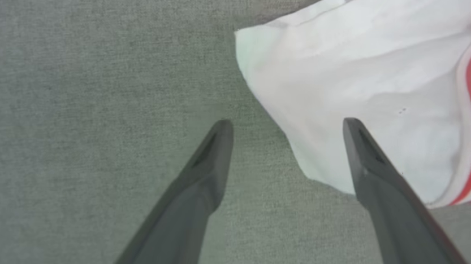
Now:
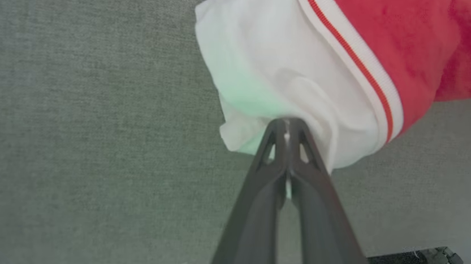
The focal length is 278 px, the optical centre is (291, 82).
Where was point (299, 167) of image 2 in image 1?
on the gripper
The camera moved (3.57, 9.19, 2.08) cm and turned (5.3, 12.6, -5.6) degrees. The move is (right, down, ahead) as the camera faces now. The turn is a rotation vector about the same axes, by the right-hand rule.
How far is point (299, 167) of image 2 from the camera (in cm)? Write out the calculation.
Match in image 1: it moves with the camera, so can't triangulate
Depth by eye ~ 7.2 cm
